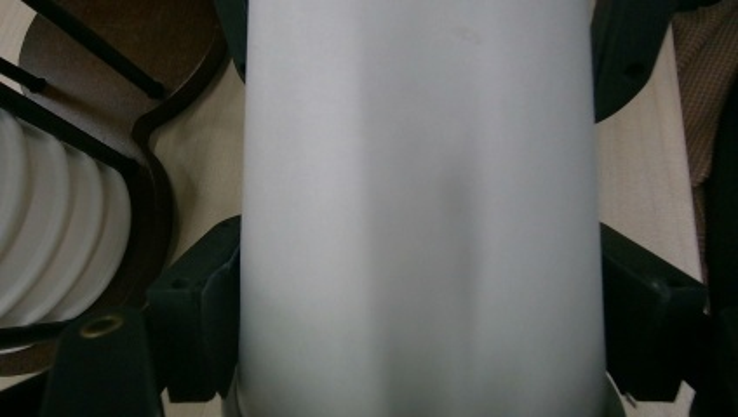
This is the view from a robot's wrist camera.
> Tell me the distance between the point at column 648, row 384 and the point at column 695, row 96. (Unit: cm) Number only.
18.9
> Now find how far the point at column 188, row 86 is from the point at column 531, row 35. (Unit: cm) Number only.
16.3
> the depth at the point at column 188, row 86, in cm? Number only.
17.0
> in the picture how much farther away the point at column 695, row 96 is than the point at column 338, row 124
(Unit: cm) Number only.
13.7
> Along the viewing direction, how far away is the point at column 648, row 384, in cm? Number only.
6.2
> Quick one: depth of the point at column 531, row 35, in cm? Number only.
4.8
